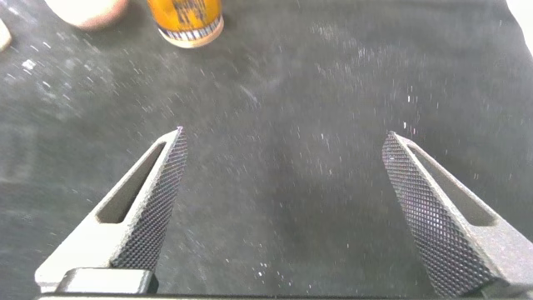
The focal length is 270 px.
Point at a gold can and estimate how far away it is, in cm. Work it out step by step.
Position in the image: (185, 18)
Edges: (156, 24), (223, 24)
Span in pixels = 223 − 156 = 67 px
Actual span ≈ 6.1 cm
Depth = focal length × actual span ÷ span in pixels = 270 × 6.1 ÷ 67 = 24.6 cm
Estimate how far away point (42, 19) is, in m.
0.270
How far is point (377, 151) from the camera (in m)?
0.215
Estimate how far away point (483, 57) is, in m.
0.259
